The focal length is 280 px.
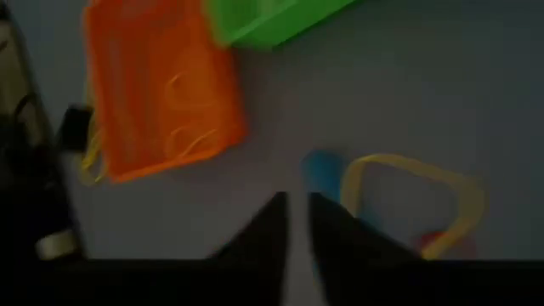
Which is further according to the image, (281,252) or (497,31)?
(497,31)

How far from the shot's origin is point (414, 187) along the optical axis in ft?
0.606

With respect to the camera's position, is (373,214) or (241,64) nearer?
(373,214)

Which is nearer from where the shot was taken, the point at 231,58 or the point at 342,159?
the point at 342,159

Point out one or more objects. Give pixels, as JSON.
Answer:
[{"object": "blue band", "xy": [321, 170]}, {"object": "yellow band", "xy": [412, 182]}]

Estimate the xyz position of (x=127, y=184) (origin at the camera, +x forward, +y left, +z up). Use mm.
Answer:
(298, 159, -32)

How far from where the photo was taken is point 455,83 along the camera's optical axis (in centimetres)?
17.5

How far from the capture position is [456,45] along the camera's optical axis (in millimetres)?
174

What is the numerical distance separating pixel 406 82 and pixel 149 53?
232 millimetres

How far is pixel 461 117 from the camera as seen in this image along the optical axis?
0.173 metres

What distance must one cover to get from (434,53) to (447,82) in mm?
21

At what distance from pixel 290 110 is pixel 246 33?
0.230ft

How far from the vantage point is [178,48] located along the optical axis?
0.258 meters

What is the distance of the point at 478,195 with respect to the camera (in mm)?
170

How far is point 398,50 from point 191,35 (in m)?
0.177

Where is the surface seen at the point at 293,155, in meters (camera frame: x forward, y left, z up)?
(0.220, -0.015, 0.000)

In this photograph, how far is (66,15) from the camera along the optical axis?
33.4 centimetres

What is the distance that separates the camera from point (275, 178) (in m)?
0.227
